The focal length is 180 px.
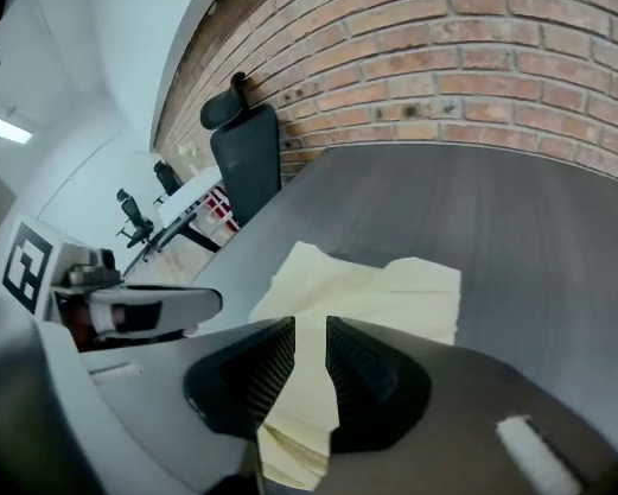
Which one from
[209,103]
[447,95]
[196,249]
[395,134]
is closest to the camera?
[447,95]

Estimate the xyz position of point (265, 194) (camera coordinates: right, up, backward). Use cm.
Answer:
(-17.9, 21.4, -69.3)

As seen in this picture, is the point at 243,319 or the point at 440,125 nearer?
the point at 243,319

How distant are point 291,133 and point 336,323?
2.410 feet

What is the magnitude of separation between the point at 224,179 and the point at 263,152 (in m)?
0.368

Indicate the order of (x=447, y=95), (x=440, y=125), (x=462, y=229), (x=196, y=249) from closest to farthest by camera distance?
1. (x=462, y=229)
2. (x=447, y=95)
3. (x=440, y=125)
4. (x=196, y=249)

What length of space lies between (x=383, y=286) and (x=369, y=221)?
0.419 ft

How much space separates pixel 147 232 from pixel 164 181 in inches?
39.12

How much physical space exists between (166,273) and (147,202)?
183.6 cm

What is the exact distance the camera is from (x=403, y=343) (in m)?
0.069

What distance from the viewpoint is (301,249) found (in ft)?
0.970

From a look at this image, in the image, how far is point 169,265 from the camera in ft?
6.855

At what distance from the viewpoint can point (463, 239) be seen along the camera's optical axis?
20.4 cm

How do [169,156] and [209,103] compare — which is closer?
[209,103]

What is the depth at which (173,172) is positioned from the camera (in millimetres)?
2683

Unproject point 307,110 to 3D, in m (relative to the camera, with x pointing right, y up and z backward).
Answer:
(-0.006, 0.464, -0.511)

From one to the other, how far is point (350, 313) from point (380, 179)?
29.1cm

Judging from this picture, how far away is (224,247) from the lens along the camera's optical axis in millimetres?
421

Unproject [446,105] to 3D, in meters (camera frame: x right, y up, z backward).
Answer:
(0.323, 0.323, -0.275)

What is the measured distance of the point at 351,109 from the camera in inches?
16.92

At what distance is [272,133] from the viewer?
1.705 ft

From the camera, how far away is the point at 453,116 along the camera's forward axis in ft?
0.937

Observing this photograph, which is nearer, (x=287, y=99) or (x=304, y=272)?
(x=304, y=272)
